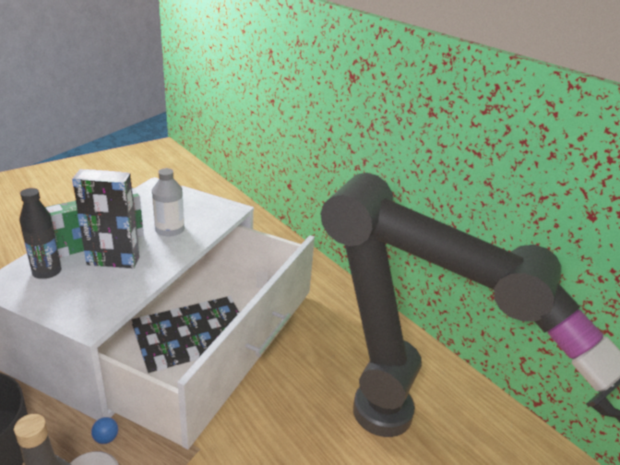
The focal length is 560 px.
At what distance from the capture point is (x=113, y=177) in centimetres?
94.1

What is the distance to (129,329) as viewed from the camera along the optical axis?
3.676ft

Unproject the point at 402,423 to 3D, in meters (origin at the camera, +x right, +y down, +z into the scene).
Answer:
(0.158, 0.326, 0.958)

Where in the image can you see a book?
(182, 332)

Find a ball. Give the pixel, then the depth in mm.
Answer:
[104, 430], 888 mm

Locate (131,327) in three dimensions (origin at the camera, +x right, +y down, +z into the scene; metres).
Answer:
(-0.366, 0.194, 1.128)

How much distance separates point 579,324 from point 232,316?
652 millimetres

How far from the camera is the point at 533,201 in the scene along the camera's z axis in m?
0.919

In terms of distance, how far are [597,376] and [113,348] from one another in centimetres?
83.1

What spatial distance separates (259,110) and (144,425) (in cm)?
86.8

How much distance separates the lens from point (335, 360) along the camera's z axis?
43.98 inches

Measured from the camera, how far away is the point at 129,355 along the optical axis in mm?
1061

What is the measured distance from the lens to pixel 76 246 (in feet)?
3.428

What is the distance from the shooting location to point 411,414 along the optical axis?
97.3cm

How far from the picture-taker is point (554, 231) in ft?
2.968

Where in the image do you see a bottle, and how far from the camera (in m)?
(168, 204), 1.087 m

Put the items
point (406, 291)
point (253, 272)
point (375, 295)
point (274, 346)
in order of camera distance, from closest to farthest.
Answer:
point (375, 295), point (274, 346), point (406, 291), point (253, 272)

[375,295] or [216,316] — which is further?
[216,316]

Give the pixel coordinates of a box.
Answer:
(106, 218)

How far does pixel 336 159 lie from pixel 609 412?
29.45 inches

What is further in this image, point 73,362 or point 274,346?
point 274,346
